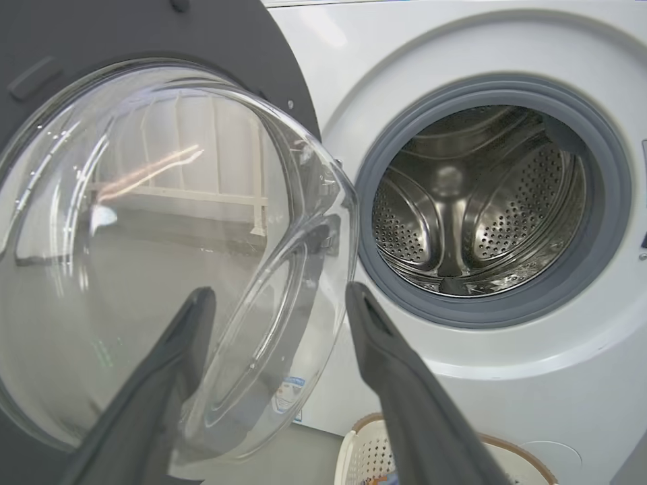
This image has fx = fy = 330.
From the viewpoint of this photo, the surface at (455, 235) is 0.762 m away.
From the viewpoint of this photo, the surface at (614, 351) is 0.449 m away.
From the viewpoint of this photo, the surface at (632, 81) is 0.356 m away.
From the viewpoint of this photo, the surface at (351, 444) is 0.484 m away.
From the viewpoint of this photo, the surface at (479, 244) is 0.762 m away.
From the viewpoint of this photo, the surface at (558, 445) is 0.518 m away.
The depth of the surface at (424, 254) is 0.786 m.
